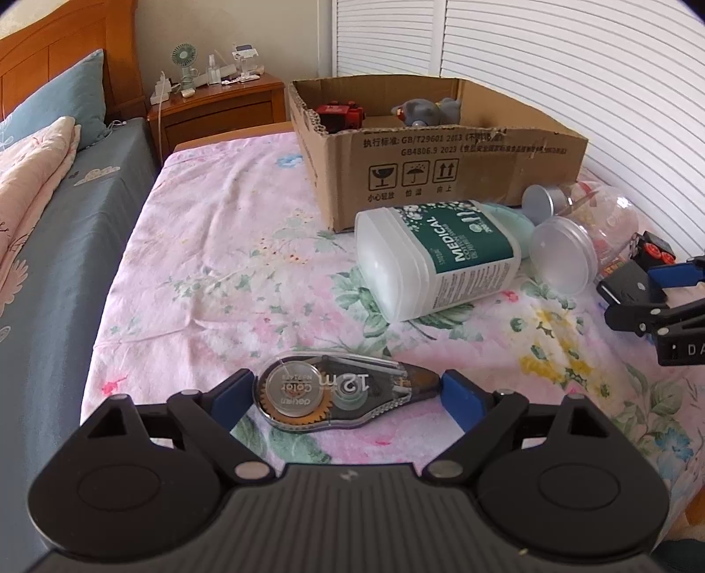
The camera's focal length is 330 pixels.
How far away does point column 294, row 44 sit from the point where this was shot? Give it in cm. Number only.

113.3

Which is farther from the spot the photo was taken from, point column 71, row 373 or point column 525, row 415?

point column 71, row 373

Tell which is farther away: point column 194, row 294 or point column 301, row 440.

point column 194, row 294

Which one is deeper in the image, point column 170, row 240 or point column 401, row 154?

point column 170, row 240

